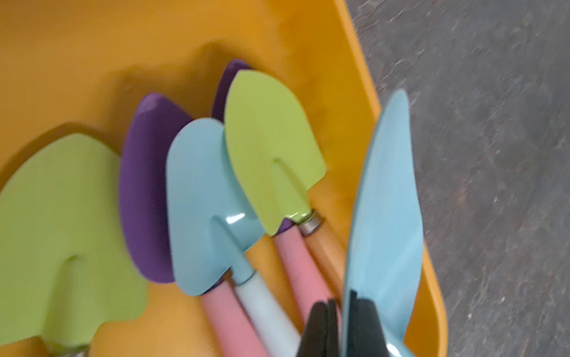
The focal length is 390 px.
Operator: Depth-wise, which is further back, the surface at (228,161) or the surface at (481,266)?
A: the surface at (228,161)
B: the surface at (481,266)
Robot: B
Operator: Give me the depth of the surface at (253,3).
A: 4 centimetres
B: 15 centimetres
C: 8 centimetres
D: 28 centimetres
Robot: D
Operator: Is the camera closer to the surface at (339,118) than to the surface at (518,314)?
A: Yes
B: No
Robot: A
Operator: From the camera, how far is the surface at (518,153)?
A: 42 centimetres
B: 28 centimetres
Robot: A
